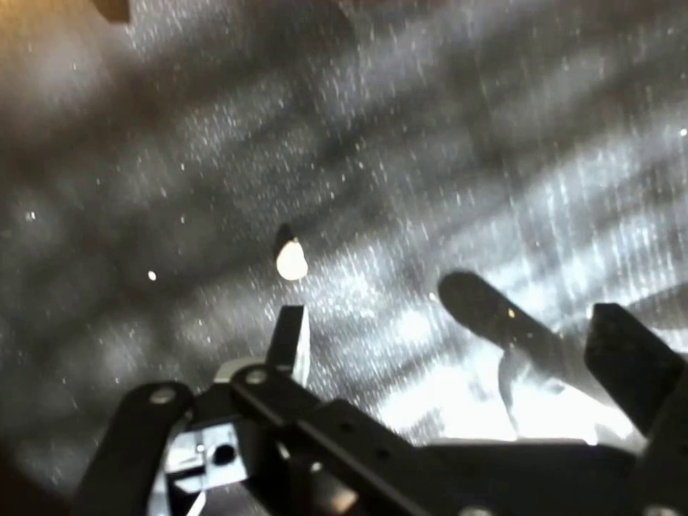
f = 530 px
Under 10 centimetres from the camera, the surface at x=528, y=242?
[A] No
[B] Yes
[A] No
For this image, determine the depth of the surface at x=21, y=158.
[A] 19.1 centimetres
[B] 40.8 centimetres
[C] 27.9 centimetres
[A] 19.1 centimetres
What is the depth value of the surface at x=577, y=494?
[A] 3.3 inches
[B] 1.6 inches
[A] 3.3 inches
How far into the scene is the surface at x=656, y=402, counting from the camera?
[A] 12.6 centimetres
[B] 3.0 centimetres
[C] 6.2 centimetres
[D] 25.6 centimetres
[A] 12.6 centimetres
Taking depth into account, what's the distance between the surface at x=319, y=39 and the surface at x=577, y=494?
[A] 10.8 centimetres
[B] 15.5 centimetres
[B] 15.5 centimetres
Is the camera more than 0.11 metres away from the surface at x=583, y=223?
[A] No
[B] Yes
[B] Yes
